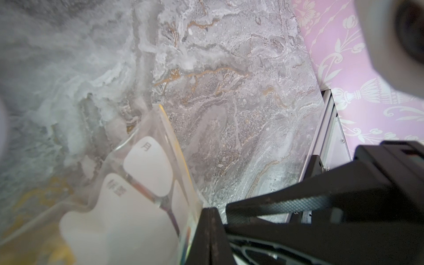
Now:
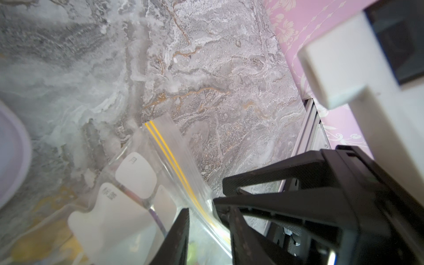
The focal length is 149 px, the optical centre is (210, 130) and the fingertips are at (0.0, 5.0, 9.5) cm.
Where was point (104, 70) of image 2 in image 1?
[106, 34]
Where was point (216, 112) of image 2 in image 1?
[235, 96]
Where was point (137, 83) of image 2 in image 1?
[146, 55]
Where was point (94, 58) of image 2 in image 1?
[94, 18]
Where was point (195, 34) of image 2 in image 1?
[213, 4]
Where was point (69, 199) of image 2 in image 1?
[62, 193]
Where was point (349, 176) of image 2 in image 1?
out of view
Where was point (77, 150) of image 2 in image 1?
[73, 132]
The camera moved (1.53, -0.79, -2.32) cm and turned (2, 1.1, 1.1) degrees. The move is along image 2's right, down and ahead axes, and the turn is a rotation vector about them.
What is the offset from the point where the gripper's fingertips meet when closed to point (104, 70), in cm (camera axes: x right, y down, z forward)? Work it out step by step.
Match in image 1: (106, 34)
Lens distortion: small
With the camera's turn undone = (106, 34) rotated by (-2, -1.1, -1.1) degrees = (102, 42)
Shift in y = 42 - 70 = -28 px
Pixels from centre = 42 - 130 = -88 px
Depth = (focal length * move down - pixels from centre * move ahead) / shift = (149 * (-0.79) - (-88) * (-2.32)) / (-28) = (-117.71 - 204.16) / (-28) = -321.87 / (-28) = 11.5 cm
Right of the camera ~ -8.2 cm
Down from the camera ~ -4.3 cm
From the fingertips = (right, down, depth) - fingertips = (-8.2, -4.3, 11.5) - (0.0, 5.0, 9.5) = (-8.2, -9.3, 2.0) cm
Between the fingers? no
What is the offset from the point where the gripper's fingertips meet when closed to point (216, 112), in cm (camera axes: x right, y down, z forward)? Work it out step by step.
Match in image 1: (235, 96)
Lens distortion: small
With the camera's turn undone = (235, 96) rotated by (-2, -1.1, -1.1) degrees = (231, 101)
Shift in x = 231 - 216 = 15 px
Pixels from centre = 231 - 210 = 21 px
Depth = (focal length * move right - pixels from centre * move ahead) / shift = (149 * 1.53 - 21 * (-2.32)) / 15 = (227.97 - (-48.72)) / 15 = 276.69 / 15 = 18.4 cm
Right of the camera = (x - centre x) * depth / focal length = (216 - 210) * 18.4 / 149 = 0.7 cm
Down from the camera = (y - centre y) * depth / focal length = (112 - 130) * 18.4 / 149 = -2.2 cm
From the fingertips = (right, down, depth) - fingertips = (0.7, -2.2, 18.4) - (0.0, 5.0, 9.5) = (0.7, -7.2, 8.9) cm
Between the fingers? no
